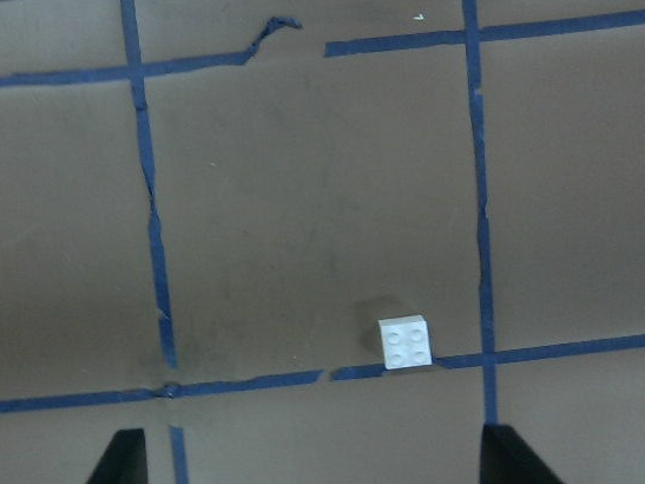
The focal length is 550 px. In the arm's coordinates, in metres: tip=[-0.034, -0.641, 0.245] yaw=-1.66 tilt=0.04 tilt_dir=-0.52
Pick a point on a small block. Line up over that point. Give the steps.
Small block: pixel (408, 341)
Where the gripper would land: (283, 301)
Gap right in the picture ~ 0.087 m
Gap up in the picture ~ -0.026 m
Picture right, in the arm's axes = (cos(yaw), sin(yaw)) = (cos(-1.66), sin(-1.66)) = (-0.089, -0.996)
Picture up, in the arm's axes = (-sin(yaw), cos(yaw)) = (0.996, -0.089)
Move = gap right * picture right + gap up * picture up = 0.087 * (-0.089, -0.996) + (-0.026) * (0.996, -0.089) = (-0.034, -0.084) m
Target = tip + move = (-0.034, -0.641) + (-0.034, -0.084) = (-0.068, -0.725) m
Length of the move = sqrt((-0.034)**2 + (-0.084)**2) = 0.091 m
Lined up already (within 0.02 m)? 0.091 >= 0.02, so no
